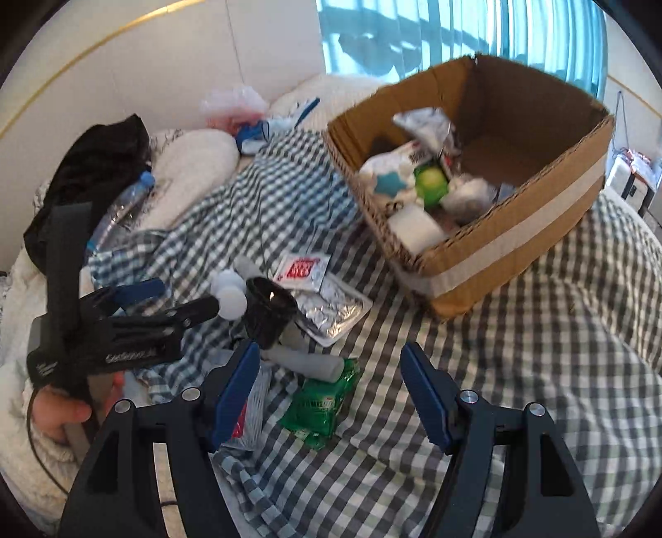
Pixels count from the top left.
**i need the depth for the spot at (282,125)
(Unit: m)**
0.514 meters

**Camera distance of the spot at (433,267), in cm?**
13.9 centimeters

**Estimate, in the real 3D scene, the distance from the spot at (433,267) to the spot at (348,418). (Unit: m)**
0.148 meters

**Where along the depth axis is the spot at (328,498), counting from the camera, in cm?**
13.9 centimeters

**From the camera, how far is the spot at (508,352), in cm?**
17.2 centimeters

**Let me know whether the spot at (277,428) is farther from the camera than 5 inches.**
yes

